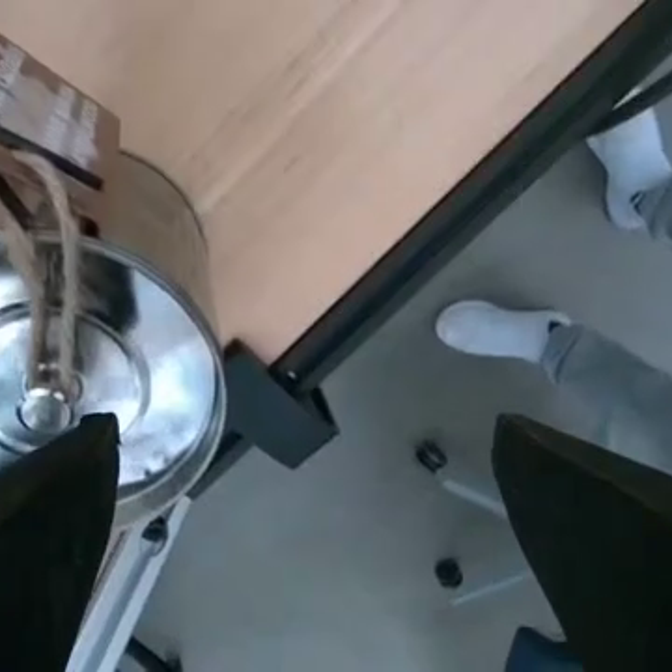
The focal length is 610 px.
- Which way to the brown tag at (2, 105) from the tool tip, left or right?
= left
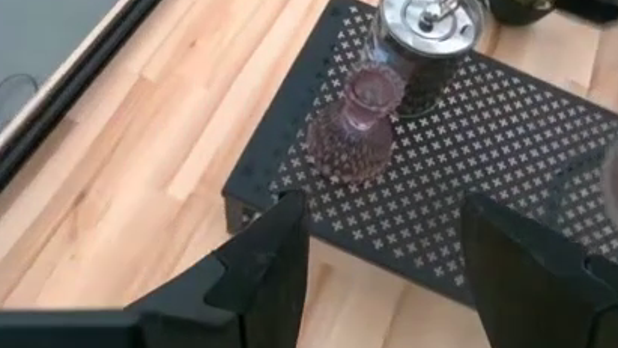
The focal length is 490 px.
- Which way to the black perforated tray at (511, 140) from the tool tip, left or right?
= right
